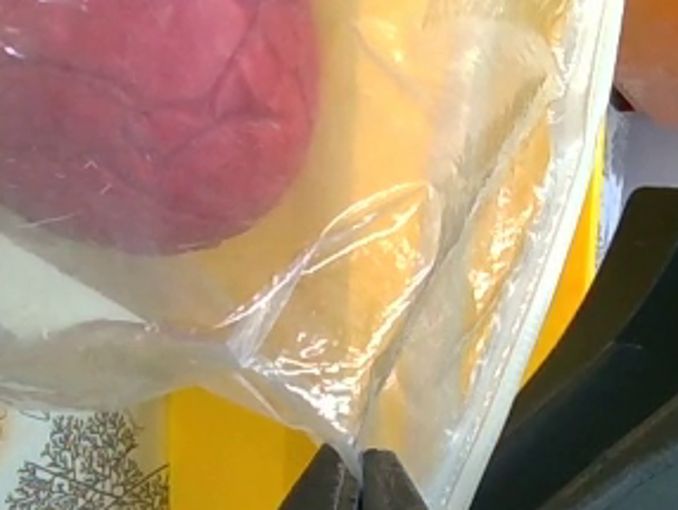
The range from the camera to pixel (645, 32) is 0.528 m.
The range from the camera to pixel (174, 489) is 0.270 m.
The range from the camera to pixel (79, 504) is 0.243 m.
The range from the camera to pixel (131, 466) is 0.259 m.
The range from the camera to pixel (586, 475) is 0.168 m.
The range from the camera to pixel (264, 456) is 0.245 m.
